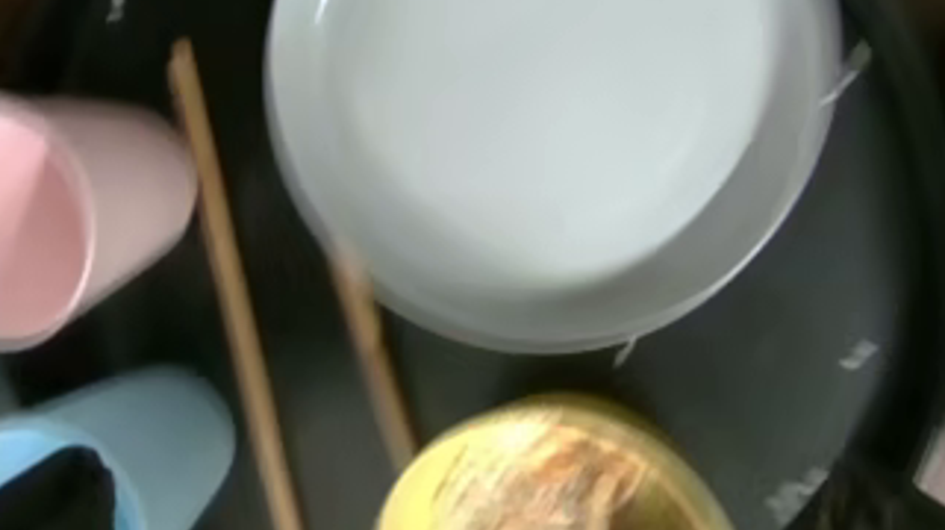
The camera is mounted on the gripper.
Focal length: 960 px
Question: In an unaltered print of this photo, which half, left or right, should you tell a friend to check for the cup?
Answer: Left

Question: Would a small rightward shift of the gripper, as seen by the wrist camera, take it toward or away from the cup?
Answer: Away from

